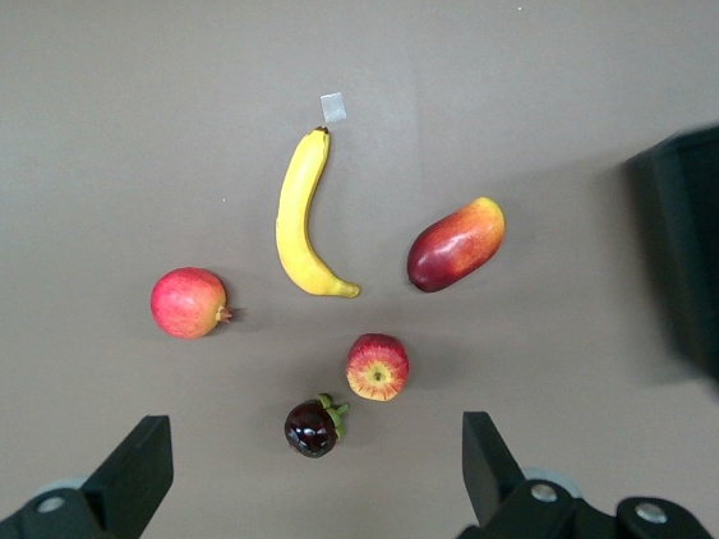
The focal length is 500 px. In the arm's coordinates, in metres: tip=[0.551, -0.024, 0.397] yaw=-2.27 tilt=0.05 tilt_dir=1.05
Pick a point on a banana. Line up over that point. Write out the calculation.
Banana: at (294, 215)
Going straight down, the gripper lands at: (361, 258)
Gap right in the picture ~ -0.071 m
Gap up in the picture ~ 0.052 m
Picture right, in the arm's axes = (cos(yaw), sin(yaw)) = (cos(-2.27), sin(-2.27)) = (-0.644, -0.765)
Picture up, in the arm's axes = (-sin(yaw), cos(yaw)) = (0.765, -0.644)
Move = gap right * picture right + gap up * picture up = -0.071 * (-0.644, -0.765) + 0.052 * (0.765, -0.644) = (0.086, 0.021) m
Goal = tip + move = (0.551, -0.024) + (0.086, 0.021) = (0.637, -0.003) m
Length of the move = sqrt(0.086**2 + 0.021**2) = 0.089 m
Lined up before the move (within 0.02 m)? 0.089 >= 0.02, so no
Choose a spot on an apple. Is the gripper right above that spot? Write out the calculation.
Apple: at (376, 367)
Going straight down, the gripper lands at: (361, 258)
Gap right in the picture ~ 0.015 m
Gap up in the picture ~ -0.106 m
Picture right, in the arm's axes = (cos(yaw), sin(yaw)) = (cos(-2.27), sin(-2.27)) = (-0.644, -0.765)
Picture up, in the arm's axes = (-sin(yaw), cos(yaw)) = (0.765, -0.644)
Move = gap right * picture right + gap up * picture up = 0.015 * (-0.644, -0.765) + (-0.106) * (0.765, -0.644) = (-0.091, 0.057) m
Goal = tip + move = (0.551, -0.024) + (-0.091, 0.057) = (0.460, 0.033) m
Length of the move = sqrt((-0.091)**2 + 0.057**2) = 0.107 m
Lined up (within 0.02 m)? 0.107 >= 0.02, so no
